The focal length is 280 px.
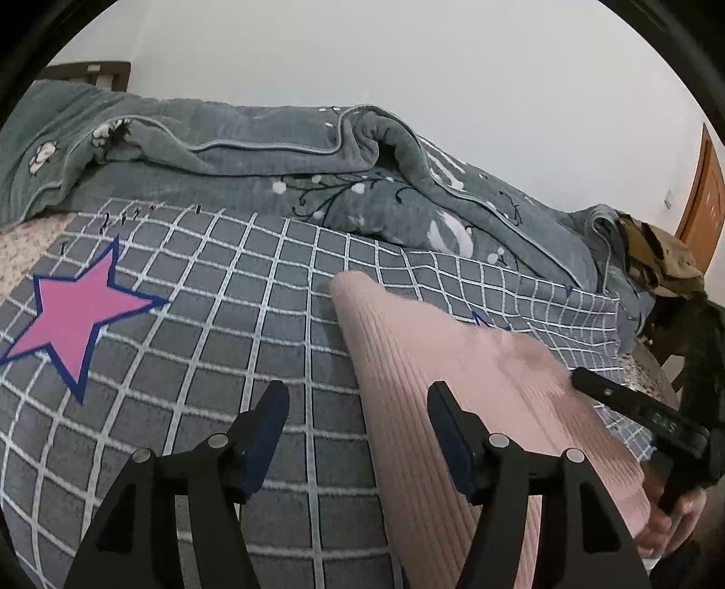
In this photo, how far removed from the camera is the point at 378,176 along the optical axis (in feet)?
1.249

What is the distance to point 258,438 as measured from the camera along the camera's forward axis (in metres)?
0.077

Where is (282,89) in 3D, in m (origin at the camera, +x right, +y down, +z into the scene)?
(-0.204, -0.618, 0.559)

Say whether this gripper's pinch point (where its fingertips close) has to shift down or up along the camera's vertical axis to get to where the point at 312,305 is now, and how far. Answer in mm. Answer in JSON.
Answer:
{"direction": "up", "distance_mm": 45}

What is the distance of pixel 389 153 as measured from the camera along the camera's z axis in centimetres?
37.9

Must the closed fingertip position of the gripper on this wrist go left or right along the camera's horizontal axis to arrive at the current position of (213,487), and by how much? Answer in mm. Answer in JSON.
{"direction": "left", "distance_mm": 36}

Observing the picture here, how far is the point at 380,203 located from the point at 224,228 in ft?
0.696

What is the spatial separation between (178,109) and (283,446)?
1.731ft

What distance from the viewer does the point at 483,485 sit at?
6.1cm

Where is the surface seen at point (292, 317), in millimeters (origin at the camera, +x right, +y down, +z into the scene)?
(-58, 2, 244)

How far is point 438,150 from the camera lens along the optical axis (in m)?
0.490

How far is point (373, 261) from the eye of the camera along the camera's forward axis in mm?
363

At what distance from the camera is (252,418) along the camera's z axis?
8.5cm

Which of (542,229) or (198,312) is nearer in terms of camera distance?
(198,312)

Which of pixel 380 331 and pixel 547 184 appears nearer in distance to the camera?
pixel 380 331

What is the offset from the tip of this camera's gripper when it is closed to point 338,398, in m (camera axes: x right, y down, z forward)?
(-0.013, 0.024, 0.061)

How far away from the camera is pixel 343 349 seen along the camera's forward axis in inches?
9.20

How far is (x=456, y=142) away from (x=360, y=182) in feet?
1.621

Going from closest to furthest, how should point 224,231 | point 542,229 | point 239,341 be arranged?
1. point 239,341
2. point 224,231
3. point 542,229

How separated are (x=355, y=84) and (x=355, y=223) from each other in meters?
0.520

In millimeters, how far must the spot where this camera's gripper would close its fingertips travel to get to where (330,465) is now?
59

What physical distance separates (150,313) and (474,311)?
0.369 meters

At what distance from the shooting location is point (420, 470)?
0.399ft

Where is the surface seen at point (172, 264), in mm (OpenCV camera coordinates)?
(-181, -50, 228)

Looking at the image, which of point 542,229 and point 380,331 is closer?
point 380,331

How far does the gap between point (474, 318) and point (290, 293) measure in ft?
0.761

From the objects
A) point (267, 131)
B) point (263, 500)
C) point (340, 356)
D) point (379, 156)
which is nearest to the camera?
point (263, 500)
